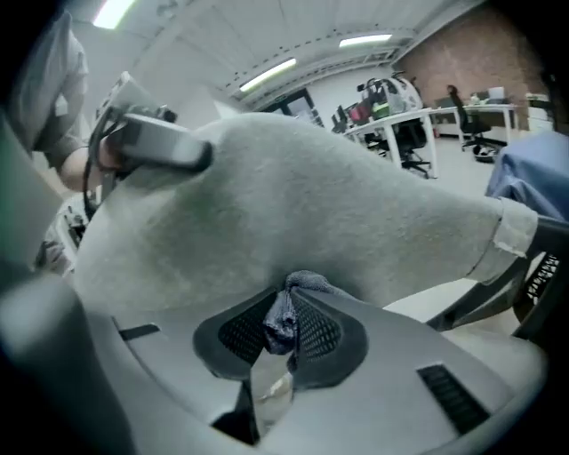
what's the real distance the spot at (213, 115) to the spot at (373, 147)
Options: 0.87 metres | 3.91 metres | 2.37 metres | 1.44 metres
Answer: 3.91 metres
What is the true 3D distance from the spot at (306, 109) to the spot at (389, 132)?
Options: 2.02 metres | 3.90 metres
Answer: 3.90 metres
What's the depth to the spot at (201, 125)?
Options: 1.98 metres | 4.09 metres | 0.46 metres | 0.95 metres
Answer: 1.98 metres
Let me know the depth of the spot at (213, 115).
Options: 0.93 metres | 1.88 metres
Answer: 1.88 metres
